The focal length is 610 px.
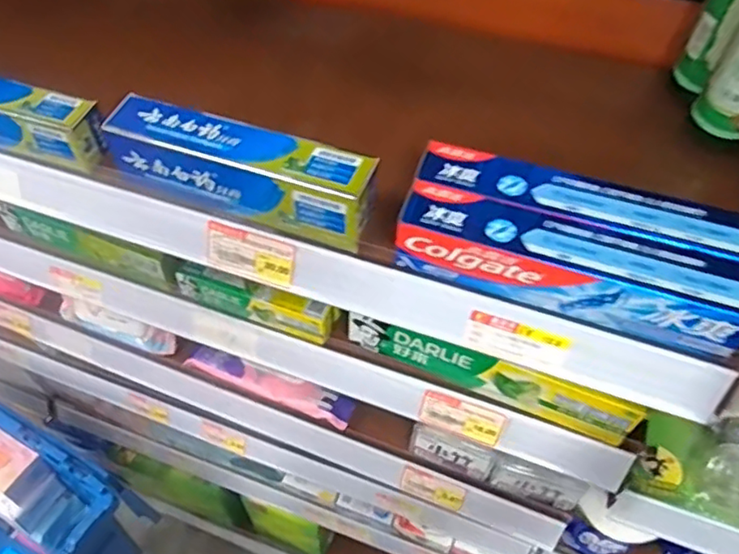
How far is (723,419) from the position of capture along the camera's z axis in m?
0.582

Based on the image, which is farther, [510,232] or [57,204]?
[57,204]

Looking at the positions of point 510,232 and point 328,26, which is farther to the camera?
point 328,26

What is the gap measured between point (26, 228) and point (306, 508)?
2.489 ft

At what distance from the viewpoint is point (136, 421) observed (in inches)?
45.89

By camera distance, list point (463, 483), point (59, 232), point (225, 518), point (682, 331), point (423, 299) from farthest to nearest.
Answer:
1. point (225, 518)
2. point (463, 483)
3. point (59, 232)
4. point (423, 299)
5. point (682, 331)

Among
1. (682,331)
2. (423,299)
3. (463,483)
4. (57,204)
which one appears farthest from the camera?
(463,483)

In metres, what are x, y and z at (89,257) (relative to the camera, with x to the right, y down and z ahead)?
(-0.281, -0.019, 0.593)

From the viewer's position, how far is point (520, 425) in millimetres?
528

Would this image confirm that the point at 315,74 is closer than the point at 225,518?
Yes

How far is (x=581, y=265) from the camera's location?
1.192 ft

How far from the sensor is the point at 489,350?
0.422 m

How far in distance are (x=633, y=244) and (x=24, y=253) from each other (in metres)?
0.570

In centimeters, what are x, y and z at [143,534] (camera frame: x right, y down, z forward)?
(-62.8, 71.6, 164.0)

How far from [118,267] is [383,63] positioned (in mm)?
376

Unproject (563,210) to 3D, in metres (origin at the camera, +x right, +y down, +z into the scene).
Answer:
(0.118, -0.040, 0.390)

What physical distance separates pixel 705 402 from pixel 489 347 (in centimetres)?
13.3

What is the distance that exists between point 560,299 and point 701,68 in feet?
0.799

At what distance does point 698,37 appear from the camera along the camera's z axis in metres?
0.487

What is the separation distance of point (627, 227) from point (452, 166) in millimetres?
112

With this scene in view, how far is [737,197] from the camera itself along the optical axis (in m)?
0.492

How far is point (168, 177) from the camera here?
43.2cm

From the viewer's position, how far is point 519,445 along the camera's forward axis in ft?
1.768
